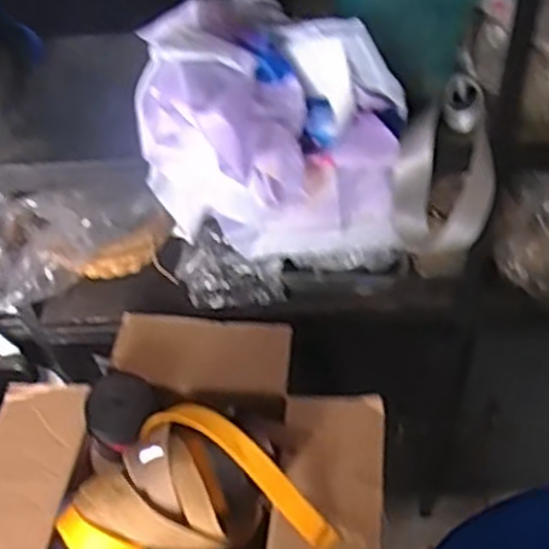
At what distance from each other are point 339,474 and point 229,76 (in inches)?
16.49

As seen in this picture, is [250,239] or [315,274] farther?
[315,274]

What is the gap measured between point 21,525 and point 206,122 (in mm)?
449

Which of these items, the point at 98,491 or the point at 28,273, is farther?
the point at 28,273

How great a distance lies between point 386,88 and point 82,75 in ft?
1.28

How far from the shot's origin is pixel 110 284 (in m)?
1.06

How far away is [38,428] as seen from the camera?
2.945 ft

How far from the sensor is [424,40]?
2.507ft

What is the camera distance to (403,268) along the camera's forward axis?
3.247 feet

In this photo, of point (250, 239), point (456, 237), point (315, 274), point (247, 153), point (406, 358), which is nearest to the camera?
point (247, 153)

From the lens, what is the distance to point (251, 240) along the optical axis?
87.6 centimetres

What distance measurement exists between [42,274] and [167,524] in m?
0.32

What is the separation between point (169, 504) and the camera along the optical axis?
2.442 feet

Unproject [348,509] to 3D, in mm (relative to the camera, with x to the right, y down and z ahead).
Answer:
(75, 239, 794)

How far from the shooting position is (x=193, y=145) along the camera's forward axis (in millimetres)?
762

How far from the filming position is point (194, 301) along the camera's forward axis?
101.0cm

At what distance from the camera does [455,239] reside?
79.3 centimetres

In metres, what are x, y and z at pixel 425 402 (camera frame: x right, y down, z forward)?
(0.237, 0.201, 1.222)

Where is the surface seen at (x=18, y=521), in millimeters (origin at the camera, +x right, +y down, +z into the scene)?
(-261, 252, 802)

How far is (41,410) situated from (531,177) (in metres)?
0.62

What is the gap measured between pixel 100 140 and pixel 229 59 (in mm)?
265

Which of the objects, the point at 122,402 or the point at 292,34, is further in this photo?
the point at 122,402

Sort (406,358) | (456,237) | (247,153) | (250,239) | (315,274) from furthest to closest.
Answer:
(406,358) > (315,274) > (250,239) > (456,237) > (247,153)
